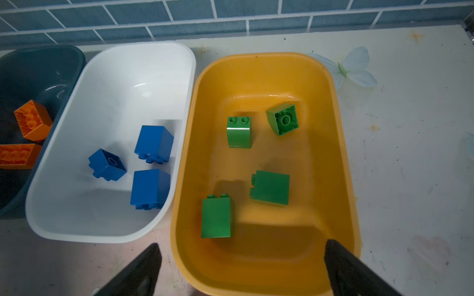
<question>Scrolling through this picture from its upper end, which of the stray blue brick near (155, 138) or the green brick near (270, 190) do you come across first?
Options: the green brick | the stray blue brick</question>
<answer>the stray blue brick</answer>
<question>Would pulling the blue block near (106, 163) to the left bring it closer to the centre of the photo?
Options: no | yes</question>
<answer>no</answer>
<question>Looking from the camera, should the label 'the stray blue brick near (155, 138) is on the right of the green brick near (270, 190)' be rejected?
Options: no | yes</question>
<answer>yes</answer>
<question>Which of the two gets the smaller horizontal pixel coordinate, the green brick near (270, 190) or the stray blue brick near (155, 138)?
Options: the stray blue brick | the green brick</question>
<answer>the stray blue brick</answer>
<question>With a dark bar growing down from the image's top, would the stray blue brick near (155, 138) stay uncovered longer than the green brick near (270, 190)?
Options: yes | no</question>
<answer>no</answer>
